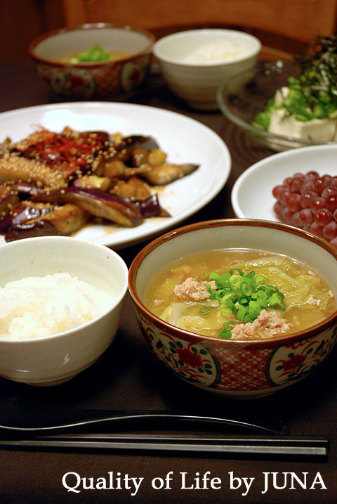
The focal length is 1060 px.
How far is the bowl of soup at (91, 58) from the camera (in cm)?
126.3
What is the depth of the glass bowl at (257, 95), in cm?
115.9
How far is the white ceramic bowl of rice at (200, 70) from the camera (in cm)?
128.6
